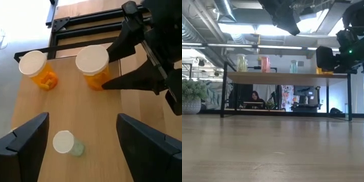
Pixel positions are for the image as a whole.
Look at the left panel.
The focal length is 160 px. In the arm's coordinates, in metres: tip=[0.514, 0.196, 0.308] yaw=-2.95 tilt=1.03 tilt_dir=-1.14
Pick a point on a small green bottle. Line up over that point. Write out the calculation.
Small green bottle: at (67, 143)
Spot straight below the gripper: (116, 168)
Error right in the image ≈ -0.047 m
Error up in the image ≈ 0.020 m
Image right, in the arm's axes = (cos(yaw), sin(yaw)) = (cos(-2.95), sin(-2.95)) = (-0.982, -0.190)
Image up, in the arm's axes = (-sin(yaw), cos(yaw)) = (0.190, -0.982)
Move = error right × image right + error up × image up = -0.047 × (-0.982, -0.190) + 0.020 × (0.190, -0.982) = (0.050, -0.011) m
Goal = tip + move = (0.514, 0.196) + (0.050, -0.011) = (0.564, 0.185) m
Distance to move = √(0.050² + (-0.011)²) = 0.051 m
Lined up to begin with (within 0.02 m)? 0.051 ≥ 0.02, so no
